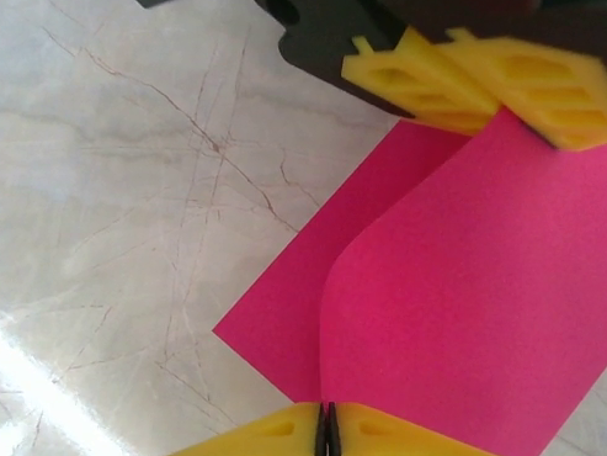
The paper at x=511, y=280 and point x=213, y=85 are 10 cm apart.
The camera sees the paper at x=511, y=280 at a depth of 13 cm.
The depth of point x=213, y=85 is 14 cm.
